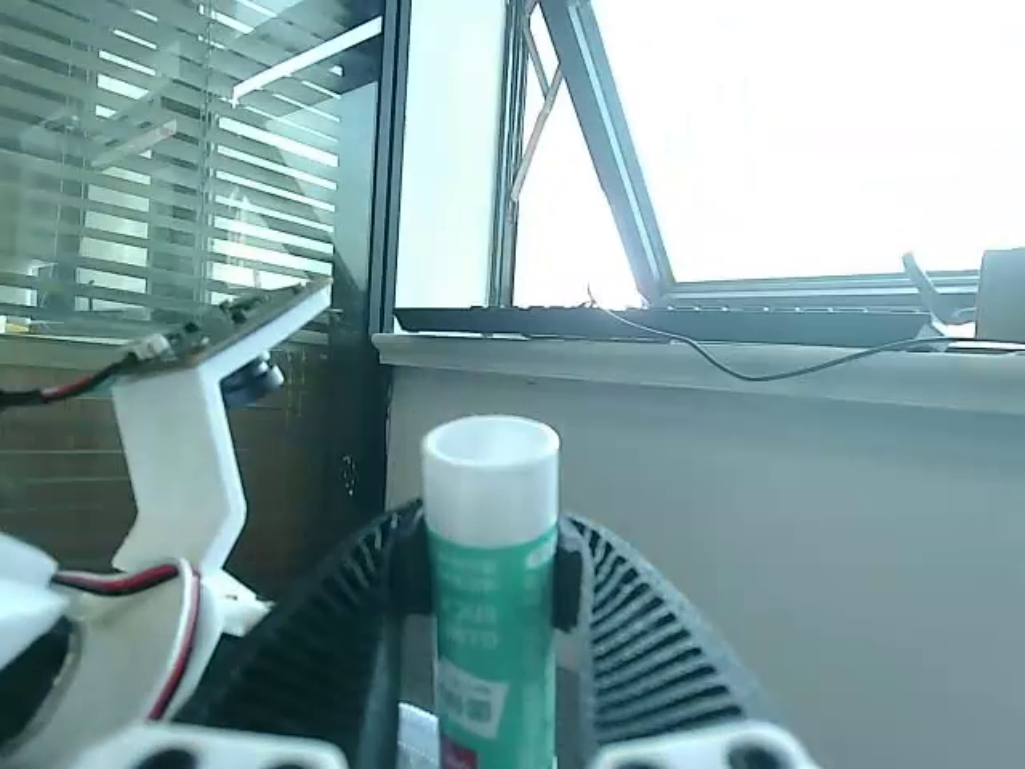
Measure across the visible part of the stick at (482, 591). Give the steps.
Physical span ≈ 1.9 cm
Endpoints: (431, 591), (553, 591)
Apparent span = 553 − 431 = 122 px
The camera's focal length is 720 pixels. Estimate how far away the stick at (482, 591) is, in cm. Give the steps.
Distance = focal length × physical span / apparent span = 720 × 1.9 / 122 = 11.2 cm
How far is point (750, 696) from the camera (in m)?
0.084
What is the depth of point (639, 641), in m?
0.092
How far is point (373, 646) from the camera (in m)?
0.093
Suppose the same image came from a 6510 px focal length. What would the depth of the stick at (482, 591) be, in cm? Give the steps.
Distance = focal length × physical span / apparent span = 6510 × 1.9 / 122 = 101.4 cm
